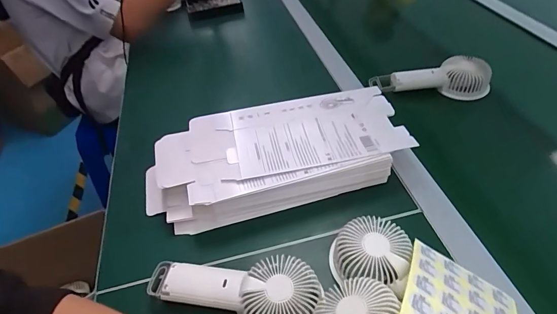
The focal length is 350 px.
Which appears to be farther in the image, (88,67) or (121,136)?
(121,136)

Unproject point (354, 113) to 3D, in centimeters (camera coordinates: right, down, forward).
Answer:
(10.8, -6.3, 49.4)

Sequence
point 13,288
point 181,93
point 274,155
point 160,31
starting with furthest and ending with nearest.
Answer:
point 181,93 → point 160,31 → point 274,155 → point 13,288

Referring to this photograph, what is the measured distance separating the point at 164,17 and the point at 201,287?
82.5 cm

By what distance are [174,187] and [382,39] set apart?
5.496ft

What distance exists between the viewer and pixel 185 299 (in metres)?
0.361

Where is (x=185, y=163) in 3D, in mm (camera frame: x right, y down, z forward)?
(-123, 8, 457)

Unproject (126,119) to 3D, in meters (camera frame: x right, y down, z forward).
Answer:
(-0.460, -0.114, 1.046)

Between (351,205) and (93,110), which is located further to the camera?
(93,110)

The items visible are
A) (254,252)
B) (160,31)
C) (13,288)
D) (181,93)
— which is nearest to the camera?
(13,288)

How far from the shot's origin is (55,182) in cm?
157.0

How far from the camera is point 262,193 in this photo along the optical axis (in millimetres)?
425

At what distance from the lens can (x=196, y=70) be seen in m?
0.976

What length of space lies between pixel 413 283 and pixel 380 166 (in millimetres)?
160

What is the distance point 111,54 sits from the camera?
3.105 ft

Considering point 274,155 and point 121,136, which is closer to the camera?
point 274,155

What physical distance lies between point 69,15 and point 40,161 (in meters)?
1.040

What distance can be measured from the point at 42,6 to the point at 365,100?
2.586 feet

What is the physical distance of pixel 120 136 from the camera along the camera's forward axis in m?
1.071

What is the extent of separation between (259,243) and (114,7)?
0.641 m

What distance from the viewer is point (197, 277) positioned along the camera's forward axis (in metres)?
0.370

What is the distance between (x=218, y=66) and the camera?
97.5 centimetres

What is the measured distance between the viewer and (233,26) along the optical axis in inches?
35.02
